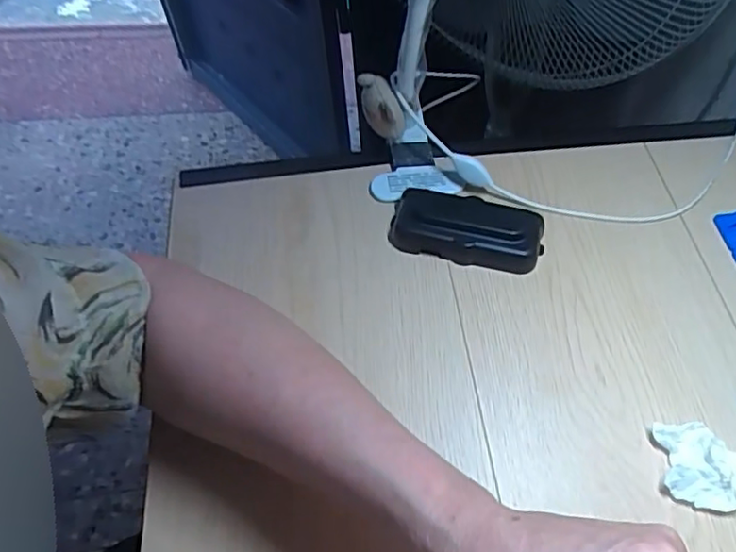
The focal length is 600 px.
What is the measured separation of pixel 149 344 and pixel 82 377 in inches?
1.26

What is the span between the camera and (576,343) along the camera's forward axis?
390mm

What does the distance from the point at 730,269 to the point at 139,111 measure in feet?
4.891

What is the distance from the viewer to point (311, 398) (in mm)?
288

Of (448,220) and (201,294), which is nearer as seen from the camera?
(201,294)

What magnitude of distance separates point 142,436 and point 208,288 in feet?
2.882

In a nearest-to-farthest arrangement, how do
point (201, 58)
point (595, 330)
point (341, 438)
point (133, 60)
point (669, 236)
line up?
point (341, 438)
point (595, 330)
point (669, 236)
point (201, 58)
point (133, 60)

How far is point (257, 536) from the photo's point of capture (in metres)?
0.345

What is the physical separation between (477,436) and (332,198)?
0.218 m

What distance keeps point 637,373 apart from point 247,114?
132.1cm

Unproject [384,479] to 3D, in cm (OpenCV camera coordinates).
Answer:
(0.8, 8.6, 25.5)

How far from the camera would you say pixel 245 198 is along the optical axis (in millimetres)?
488

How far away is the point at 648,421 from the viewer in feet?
1.156

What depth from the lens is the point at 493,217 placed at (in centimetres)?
42.8

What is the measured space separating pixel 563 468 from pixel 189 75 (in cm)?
154.8

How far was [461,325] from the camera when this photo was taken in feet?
1.324

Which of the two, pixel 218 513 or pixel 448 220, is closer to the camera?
pixel 218 513

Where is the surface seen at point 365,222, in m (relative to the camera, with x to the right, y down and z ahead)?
(0.001, -0.040, 0.462)

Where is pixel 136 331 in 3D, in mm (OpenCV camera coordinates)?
(-112, 28, 325)

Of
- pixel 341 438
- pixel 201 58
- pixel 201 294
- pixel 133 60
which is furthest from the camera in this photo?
pixel 133 60

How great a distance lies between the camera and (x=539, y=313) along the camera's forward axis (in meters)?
0.403

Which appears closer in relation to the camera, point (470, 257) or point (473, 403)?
point (473, 403)

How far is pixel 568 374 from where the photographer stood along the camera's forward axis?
1.238 ft
